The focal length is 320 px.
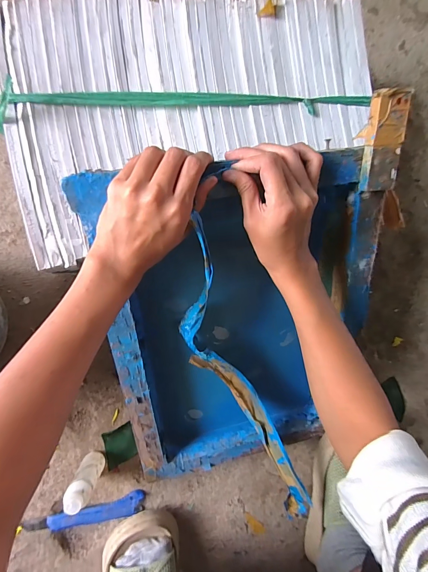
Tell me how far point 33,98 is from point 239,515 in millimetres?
615

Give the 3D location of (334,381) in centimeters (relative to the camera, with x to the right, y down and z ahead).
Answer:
(11.9, 9.5, 31.5)

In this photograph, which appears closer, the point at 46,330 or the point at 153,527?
the point at 46,330

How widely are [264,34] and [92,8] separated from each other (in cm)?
18.7

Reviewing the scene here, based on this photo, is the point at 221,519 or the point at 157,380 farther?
the point at 221,519

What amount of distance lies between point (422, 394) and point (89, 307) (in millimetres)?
567

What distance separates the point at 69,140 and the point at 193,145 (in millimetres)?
129

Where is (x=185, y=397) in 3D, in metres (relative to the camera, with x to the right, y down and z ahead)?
(-0.040, 0.154, 0.436)

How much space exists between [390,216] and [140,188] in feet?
0.994

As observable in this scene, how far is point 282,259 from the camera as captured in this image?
297 mm

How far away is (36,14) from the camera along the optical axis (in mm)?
326

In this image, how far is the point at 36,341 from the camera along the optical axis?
0.758 feet

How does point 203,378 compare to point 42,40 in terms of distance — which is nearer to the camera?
point 42,40

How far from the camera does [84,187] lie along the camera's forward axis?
0.272 meters

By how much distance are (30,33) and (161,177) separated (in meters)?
0.243

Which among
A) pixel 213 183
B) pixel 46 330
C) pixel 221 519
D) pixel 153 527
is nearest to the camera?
pixel 46 330

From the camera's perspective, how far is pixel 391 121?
291mm

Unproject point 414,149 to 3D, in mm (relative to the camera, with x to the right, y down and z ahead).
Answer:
(344, -234, 544)

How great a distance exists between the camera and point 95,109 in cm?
33.3

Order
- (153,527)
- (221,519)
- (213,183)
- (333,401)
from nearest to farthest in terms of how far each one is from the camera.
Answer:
(213,183)
(333,401)
(153,527)
(221,519)

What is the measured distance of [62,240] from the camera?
0.329 meters

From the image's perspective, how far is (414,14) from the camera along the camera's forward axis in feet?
1.781

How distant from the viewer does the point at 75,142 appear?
33.1 centimetres
